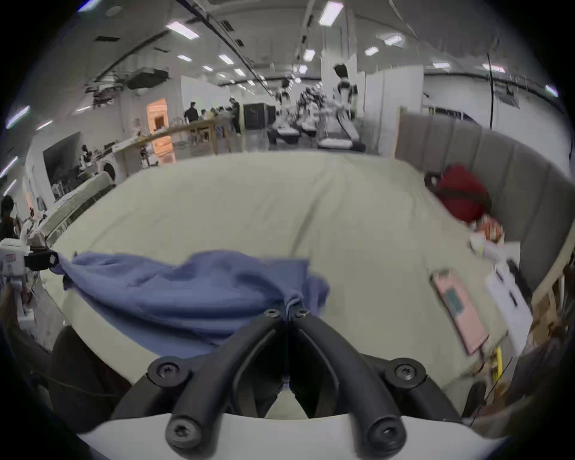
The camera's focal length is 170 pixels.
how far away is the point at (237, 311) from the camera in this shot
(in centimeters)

13.8 centimeters

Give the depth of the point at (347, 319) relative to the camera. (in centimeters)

19.0 centimeters

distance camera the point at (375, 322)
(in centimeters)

18.1 centimeters

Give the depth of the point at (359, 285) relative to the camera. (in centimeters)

23.1 centimeters

